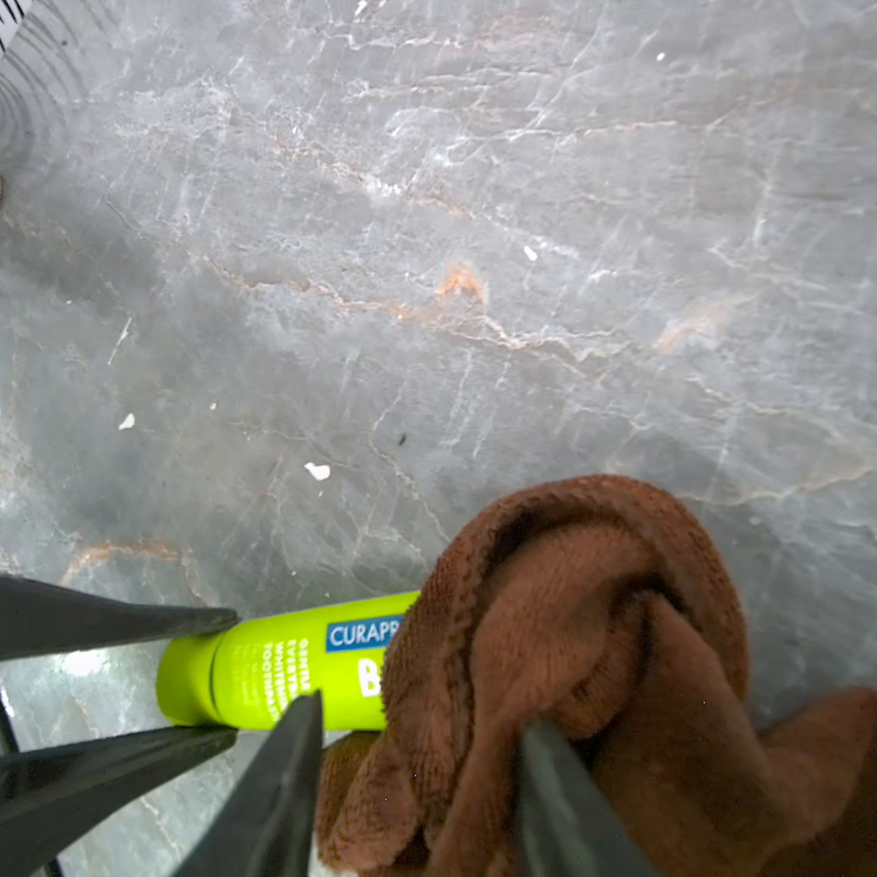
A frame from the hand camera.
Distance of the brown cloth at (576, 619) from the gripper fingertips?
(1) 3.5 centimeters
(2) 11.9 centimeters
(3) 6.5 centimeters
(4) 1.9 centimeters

(1) 3.5 centimeters

